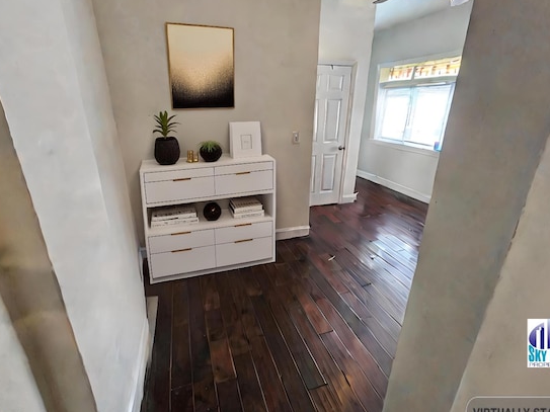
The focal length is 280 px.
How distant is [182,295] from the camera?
7.23 feet

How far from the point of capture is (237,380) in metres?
1.55

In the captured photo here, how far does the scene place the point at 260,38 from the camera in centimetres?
235

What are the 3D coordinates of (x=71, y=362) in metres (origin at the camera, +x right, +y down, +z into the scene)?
(-0.59, 0.46, 0.80)

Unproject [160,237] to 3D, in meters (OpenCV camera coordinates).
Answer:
(-0.93, 0.25, 2.20)

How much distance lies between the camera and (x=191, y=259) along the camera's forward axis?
7.70 ft

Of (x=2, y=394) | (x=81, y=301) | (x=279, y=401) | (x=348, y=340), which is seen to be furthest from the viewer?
(x=348, y=340)

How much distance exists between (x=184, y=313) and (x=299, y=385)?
950mm

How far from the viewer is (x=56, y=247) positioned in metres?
0.72

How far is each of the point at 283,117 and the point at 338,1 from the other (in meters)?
1.97

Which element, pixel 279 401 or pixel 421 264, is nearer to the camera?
pixel 421 264

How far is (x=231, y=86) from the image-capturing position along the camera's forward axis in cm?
238

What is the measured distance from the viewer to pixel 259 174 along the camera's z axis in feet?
7.87

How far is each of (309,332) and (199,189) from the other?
135 centimetres

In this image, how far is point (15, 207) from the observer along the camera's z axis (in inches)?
24.9

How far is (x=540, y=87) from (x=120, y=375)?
63.0 inches

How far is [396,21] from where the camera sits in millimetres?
4316

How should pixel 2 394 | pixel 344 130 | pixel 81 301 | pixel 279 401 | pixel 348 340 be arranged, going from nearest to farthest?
pixel 2 394 < pixel 81 301 < pixel 279 401 < pixel 348 340 < pixel 344 130

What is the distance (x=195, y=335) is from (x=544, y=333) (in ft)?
5.64

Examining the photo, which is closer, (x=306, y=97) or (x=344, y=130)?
(x=306, y=97)

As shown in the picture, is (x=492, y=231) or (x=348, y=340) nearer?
(x=492, y=231)

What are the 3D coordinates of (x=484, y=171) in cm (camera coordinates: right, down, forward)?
(51, -9, 69)

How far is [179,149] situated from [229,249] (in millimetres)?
968
